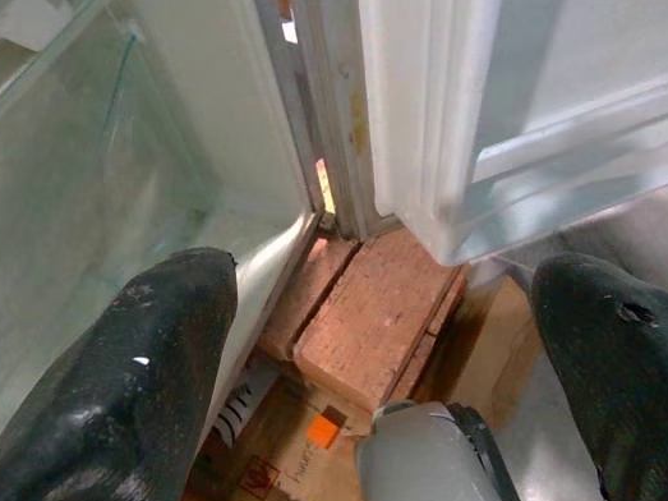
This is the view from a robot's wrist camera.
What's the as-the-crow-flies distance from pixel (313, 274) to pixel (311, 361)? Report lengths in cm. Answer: 8.5
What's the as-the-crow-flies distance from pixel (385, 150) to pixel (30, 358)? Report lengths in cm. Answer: 28.2
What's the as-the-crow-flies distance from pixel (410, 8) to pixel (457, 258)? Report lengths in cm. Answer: 21.3
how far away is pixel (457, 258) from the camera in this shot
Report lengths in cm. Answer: 39.1
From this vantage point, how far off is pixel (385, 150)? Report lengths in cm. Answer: 34.3
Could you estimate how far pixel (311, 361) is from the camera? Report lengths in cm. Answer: 47.0
